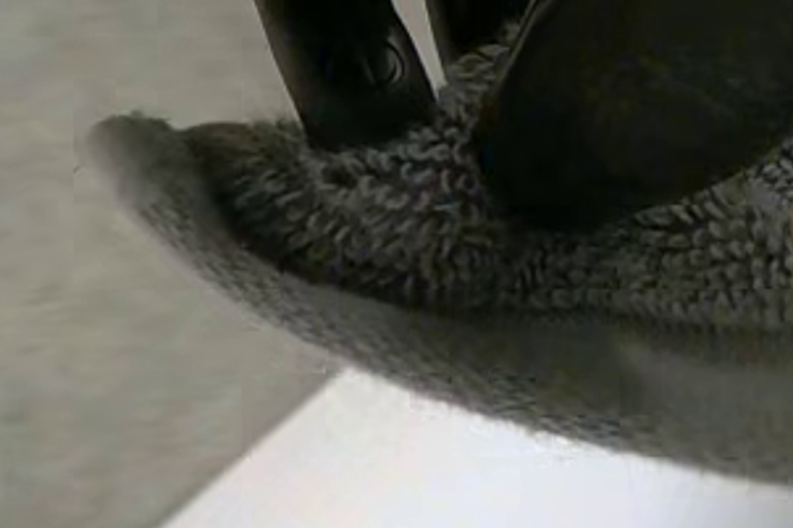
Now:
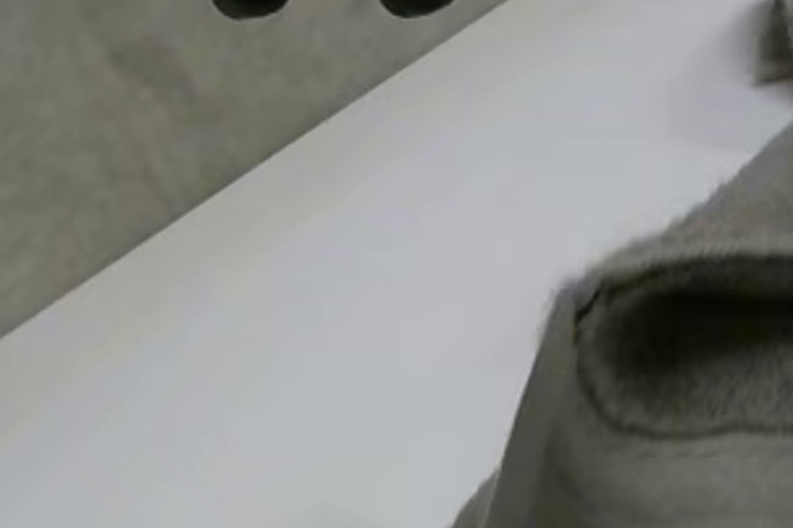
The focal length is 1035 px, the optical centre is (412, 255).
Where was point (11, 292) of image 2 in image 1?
[217, 431]
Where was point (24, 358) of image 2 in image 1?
[243, 515]
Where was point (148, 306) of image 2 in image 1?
[383, 445]
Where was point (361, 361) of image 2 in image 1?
out of view
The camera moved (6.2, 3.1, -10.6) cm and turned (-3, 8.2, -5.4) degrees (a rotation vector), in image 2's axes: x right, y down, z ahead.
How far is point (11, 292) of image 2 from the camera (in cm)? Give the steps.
Match in image 1: (217, 431)
Lens distortion: small
Without the rotation = (217, 431) rotated by (3, -8.2, 5.4) degrees = (47, 355)
Parallax in y = 355 - 292 = 63 px
Pixels from centre = 355 - 255 = 100 px
Depth = (focal length · move down - pixels from centre · move ahead) / parallax = (1035 · 3.1 - 100 · (-10.6)) / 63 = (3208.5 - (-1060)) / 63 = 4268.5 / 63 = 67.8 cm
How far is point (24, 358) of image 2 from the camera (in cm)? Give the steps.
Match in image 1: (243, 515)
Lens distortion: small
Without the rotation = (243, 515) rotated by (3, -8.2, 5.4) degrees = (67, 442)
Parallax in y = 442 - 358 = 84 px
Pixels from centre = 442 - 255 = 187 px
Depth = (focal length · move down - pixels from centre · move ahead) / parallax = (1035 · 3.1 - 187 · (-10.6)) / 84 = (3208.5 - (-1982.2)) / 84 = 5190.7 / 84 = 61.8 cm
